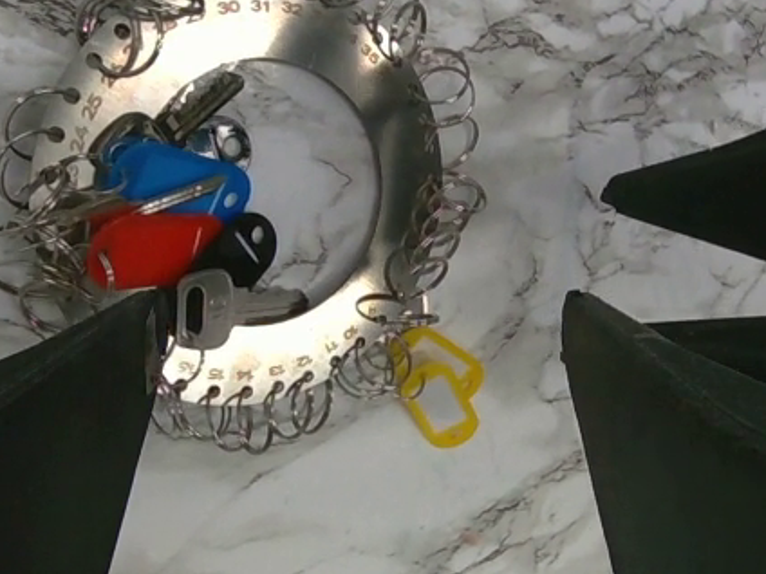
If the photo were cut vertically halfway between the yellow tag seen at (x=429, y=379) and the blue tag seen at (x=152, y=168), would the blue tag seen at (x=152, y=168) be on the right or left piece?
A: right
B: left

B

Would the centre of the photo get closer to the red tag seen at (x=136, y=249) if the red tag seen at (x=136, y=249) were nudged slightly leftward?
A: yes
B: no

B

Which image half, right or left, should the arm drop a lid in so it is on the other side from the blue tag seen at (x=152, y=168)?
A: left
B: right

B

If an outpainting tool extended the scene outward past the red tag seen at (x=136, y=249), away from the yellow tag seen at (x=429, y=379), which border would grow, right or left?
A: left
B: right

A

